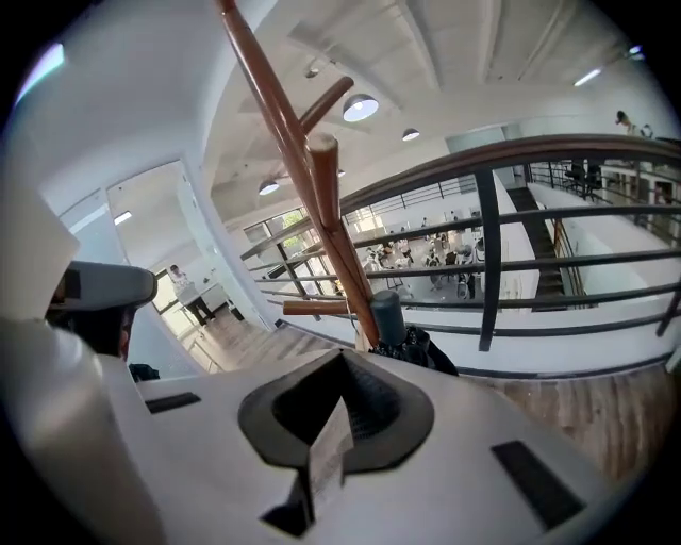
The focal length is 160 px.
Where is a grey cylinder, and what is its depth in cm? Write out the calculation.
Pixel: (386, 309)
Opposite edges: (376, 321), (403, 315)
Span in pixels = sqrt((403 - 376)**2 + (321 - 315)**2) = 28 px
Actual span ~ 3.2 cm
Depth = focal length * actual span / span in pixels = 160 * 3.2 / 28 = 18.3 cm
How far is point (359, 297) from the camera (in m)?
0.19
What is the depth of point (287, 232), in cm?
110.1
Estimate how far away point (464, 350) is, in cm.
71.4
